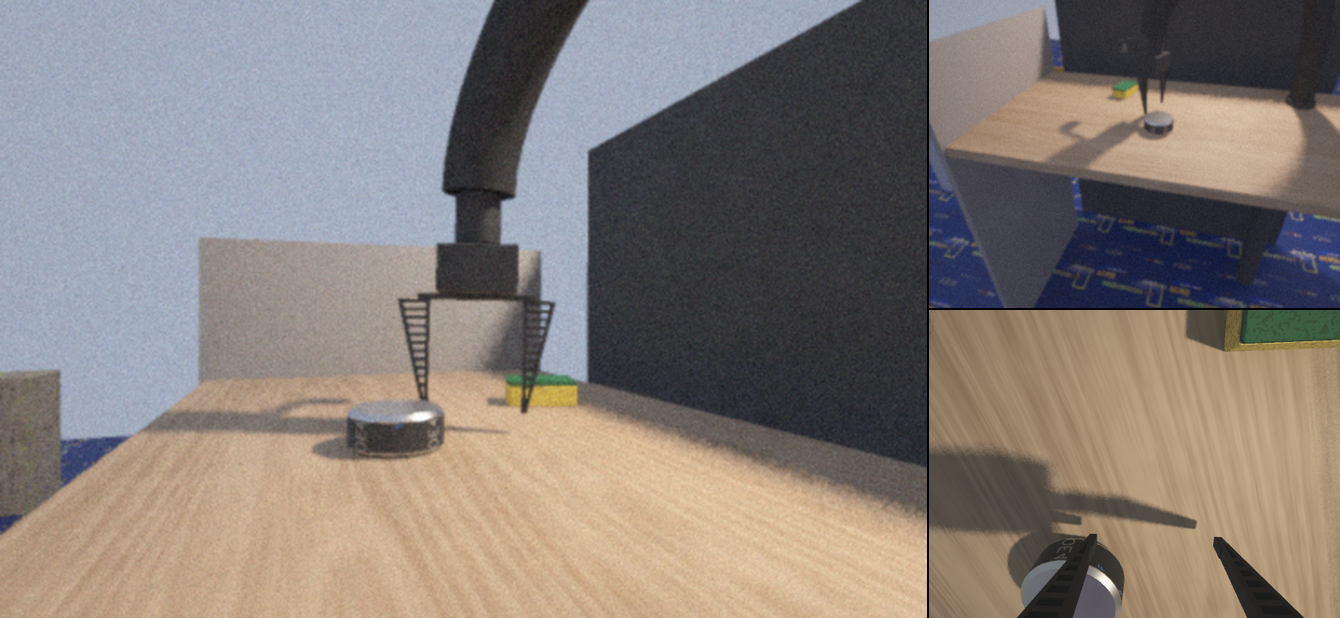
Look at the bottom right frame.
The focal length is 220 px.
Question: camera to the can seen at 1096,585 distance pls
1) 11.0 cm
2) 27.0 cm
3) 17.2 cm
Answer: 3)

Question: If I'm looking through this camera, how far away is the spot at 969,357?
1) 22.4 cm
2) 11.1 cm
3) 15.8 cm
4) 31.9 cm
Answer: 3)

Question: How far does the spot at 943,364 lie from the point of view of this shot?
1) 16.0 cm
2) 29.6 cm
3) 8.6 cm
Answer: 1)

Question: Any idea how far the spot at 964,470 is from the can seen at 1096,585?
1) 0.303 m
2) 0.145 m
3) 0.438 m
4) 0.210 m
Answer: 2)

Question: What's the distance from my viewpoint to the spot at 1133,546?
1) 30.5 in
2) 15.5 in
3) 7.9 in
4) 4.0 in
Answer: 3)

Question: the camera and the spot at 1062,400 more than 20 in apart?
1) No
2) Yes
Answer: 1)

